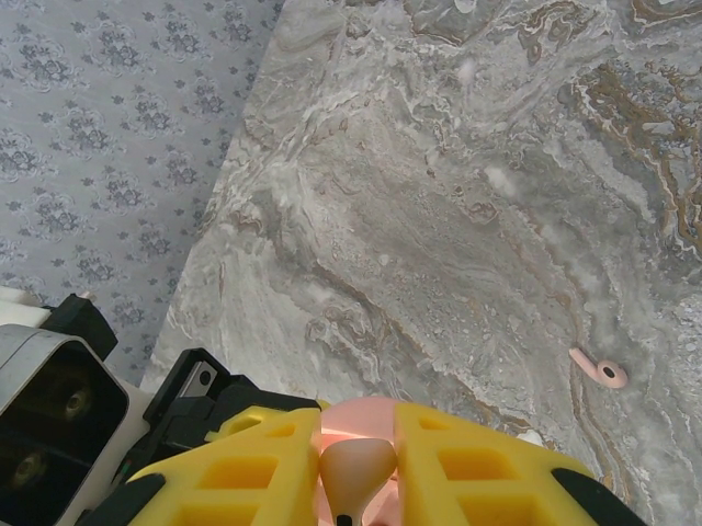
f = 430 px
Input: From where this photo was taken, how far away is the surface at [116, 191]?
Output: Looks like 595mm.
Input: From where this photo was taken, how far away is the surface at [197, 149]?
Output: Looks like 651mm.
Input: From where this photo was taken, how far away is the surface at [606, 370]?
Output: Looks like 229mm.
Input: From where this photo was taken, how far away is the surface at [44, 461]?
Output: Looks like 111mm.
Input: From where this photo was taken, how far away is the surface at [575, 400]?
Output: Looks like 246mm.
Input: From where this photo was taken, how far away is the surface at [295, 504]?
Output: Looks like 61mm.
